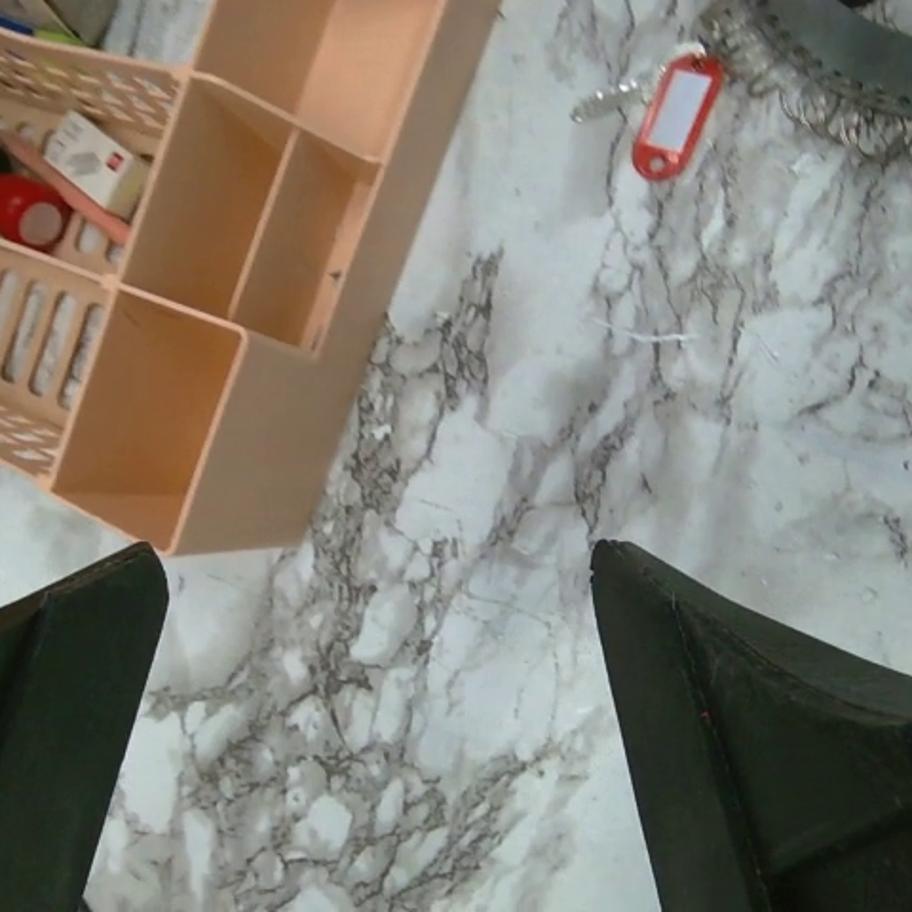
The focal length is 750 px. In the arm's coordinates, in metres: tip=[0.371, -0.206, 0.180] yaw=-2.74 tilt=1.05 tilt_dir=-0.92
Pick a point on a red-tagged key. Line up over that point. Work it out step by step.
Red-tagged key: pixel (683, 103)
Going straight down, the gripper lands at: (550, 558)
Error right in the image ≈ 0.059 m
Error up in the image ≈ 0.174 m
Image right, in the arm's axes = (cos(yaw), sin(yaw)) = (cos(-2.74), sin(-2.74)) = (-0.920, -0.391)
Image up, in the arm's axes = (-sin(yaw), cos(yaw)) = (0.391, -0.920)
Move = error right · image right + error up · image up = 0.059 · (-0.920, -0.391) + 0.174 · (0.391, -0.920) = (0.014, -0.183) m
Goal = tip + move = (0.371, -0.206) + (0.014, -0.183) = (0.385, -0.389) m
Distance to move = √(0.014² + (-0.183)²) = 0.184 m
Lined up before moving (within 0.02 m)? 0.184 ≥ 0.02, so no
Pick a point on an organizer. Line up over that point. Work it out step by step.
Organizer: pixel (168, 379)
Going straight down, the gripper lands at: (550, 558)
Error right in the image ≈ -0.145 m
Error up in the image ≈ 0.075 m
Image right, in the arm's axes = (cos(yaw), sin(yaw)) = (cos(-2.74), sin(-2.74)) = (-0.920, -0.391)
Image up, in the arm's axes = (-sin(yaw), cos(yaw)) = (0.391, -0.920)
Move = error right · image right + error up · image up = -0.145 · (-0.920, -0.391) + 0.075 · (0.391, -0.920) = (0.163, -0.012) m
Goal = tip + move = (0.371, -0.206) + (0.163, -0.012) = (0.534, -0.218) m
Distance to move = √(0.163² + (-0.012)²) = 0.163 m
Lined up before moving (within 0.02 m)? 0.163 ≥ 0.02, so no
